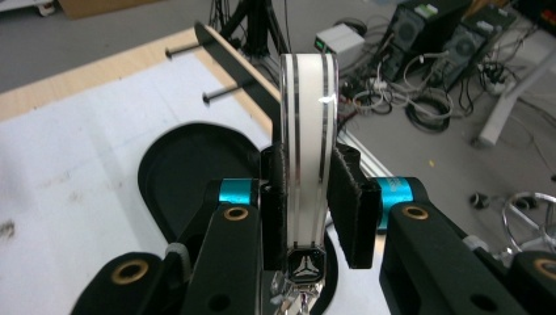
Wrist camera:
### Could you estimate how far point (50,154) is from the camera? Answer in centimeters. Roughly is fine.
39

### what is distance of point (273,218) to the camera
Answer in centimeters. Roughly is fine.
8

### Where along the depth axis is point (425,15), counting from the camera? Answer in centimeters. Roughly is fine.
122

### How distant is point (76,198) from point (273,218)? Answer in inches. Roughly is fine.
15

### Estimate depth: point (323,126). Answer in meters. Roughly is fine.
0.10

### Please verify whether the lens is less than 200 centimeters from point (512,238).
Yes

